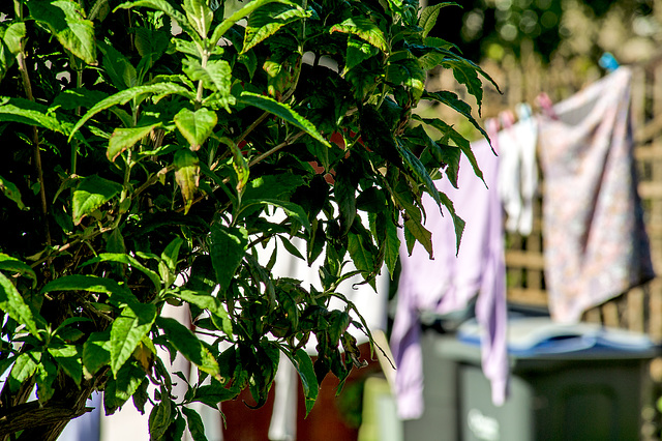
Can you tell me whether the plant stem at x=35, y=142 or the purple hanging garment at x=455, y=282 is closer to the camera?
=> the plant stem
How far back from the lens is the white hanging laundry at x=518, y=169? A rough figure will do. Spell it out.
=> two hundred eighty-eight centimetres
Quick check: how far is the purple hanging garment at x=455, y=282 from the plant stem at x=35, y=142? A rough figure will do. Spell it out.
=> one hundred sixty-three centimetres
